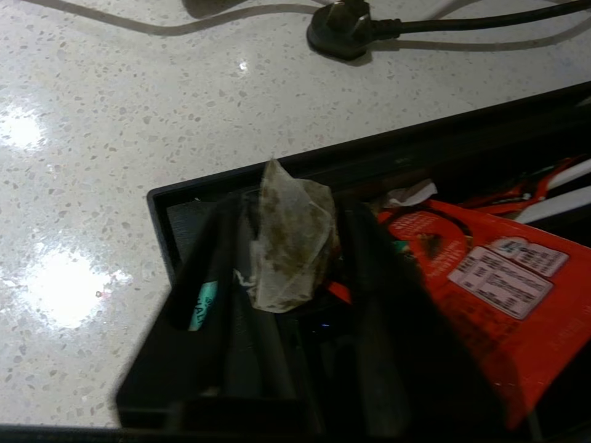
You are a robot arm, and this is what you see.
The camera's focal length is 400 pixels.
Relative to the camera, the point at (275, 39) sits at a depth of 25.0cm.
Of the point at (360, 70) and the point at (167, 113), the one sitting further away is the point at (360, 70).
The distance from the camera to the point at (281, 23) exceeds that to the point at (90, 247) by 6.0cm.
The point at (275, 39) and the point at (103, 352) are 20.6cm apart.
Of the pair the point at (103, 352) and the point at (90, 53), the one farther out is the point at (90, 53).
